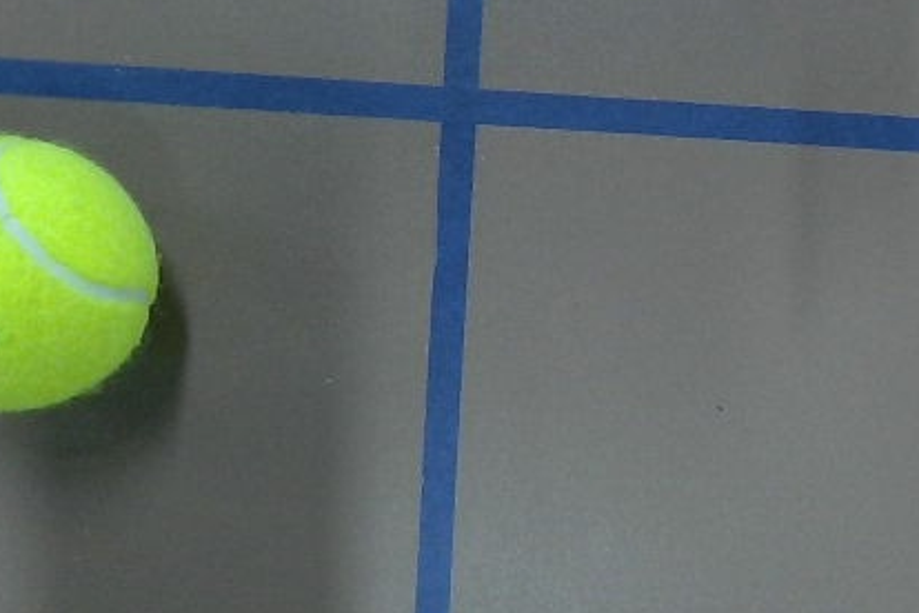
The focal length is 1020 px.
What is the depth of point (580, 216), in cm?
30.0
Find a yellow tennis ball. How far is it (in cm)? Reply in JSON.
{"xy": [18, 263], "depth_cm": 23.4}
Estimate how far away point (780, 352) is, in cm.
30.7
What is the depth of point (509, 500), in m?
0.306
